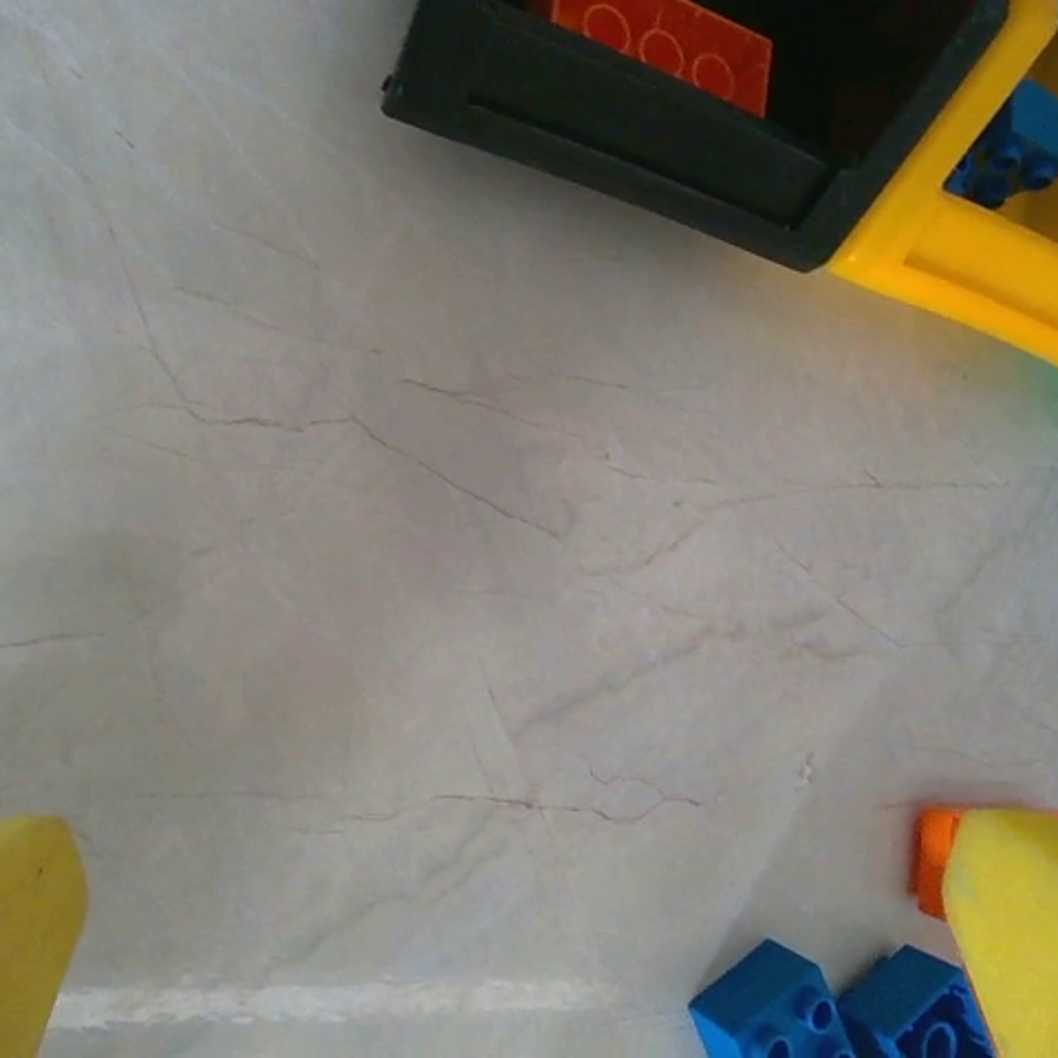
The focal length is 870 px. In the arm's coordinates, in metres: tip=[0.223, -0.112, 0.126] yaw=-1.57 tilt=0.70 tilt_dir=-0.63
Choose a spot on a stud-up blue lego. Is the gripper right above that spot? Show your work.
Stud-up blue lego: pixel (770, 1008)
Spot straight below the gripper: (288, 736)
Error right in the image ≈ 0.120 m
Error up in the image ≈ -0.075 m
Image right, in the arm's axes = (cos(yaw), sin(yaw)) = (cos(-1.57), sin(-1.57)) = (0.001, -1.000)
Image up, in the arm's axes = (-sin(yaw), cos(yaw)) = (1.000, 0.001)
Move = error right · image right + error up · image up = 0.120 · (0.001, -1.000) + (-0.075) · (1.000, 0.001) = (-0.075, -0.120) m
Target = tip + move = (0.223, -0.112) + (-0.075, -0.120) = (0.148, -0.232) m
Length of the move = √((-0.075)² + (-0.120)²) = 0.142 m
Lined up (within 0.02 m)? 0.142 ≥ 0.02, so no
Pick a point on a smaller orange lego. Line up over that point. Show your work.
Smaller orange lego: pixel (677, 38)
Spot straight below the gripper: (288, 736)
Error right in the image ≈ 0.087 m
Error up in the image ≈ 0.170 m
Image right, in the arm's axes = (cos(yaw), sin(yaw)) = (cos(-1.57), sin(-1.57)) = (0.001, -1.000)
Image up, in the arm's axes = (-sin(yaw), cos(yaw)) = (1.000, 0.001)
Move = error right · image right + error up · image up = 0.087 · (0.001, -1.000) + 0.170 · (1.000, 0.001) = (0.170, -0.087) m
Target = tip + move = (0.223, -0.112) + (0.170, -0.087) = (0.393, -0.199) m
Length of the move = √(0.170² + (-0.087)²) = 0.191 m
Lined up already (within 0.02 m)? 0.191 ≥ 0.02, so no
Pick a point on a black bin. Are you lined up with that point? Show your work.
Black bin: pixel (497, 78)
Spot straight below the gripper: (288, 736)
Error right in the image ≈ 0.032 m
Error up in the image ≈ 0.138 m
Image right, in the arm's axes = (cos(yaw), sin(yaw)) = (cos(-1.57), sin(-1.57)) = (0.001, -1.000)
Image up, in the arm's axes = (-sin(yaw), cos(yaw)) = (1.000, 0.001)
Move = error right · image right + error up · image up = 0.032 · (0.001, -1.000) + 0.138 · (1.000, 0.001) = (0.138, -0.032) m
Target = tip + move = (0.223, -0.112) + (0.138, -0.032) = (0.361, -0.144) m
Length of the move = √(0.138² + (-0.032)²) = 0.142 m
Lined up (within 0.02 m)? 0.142 ≥ 0.02, so no
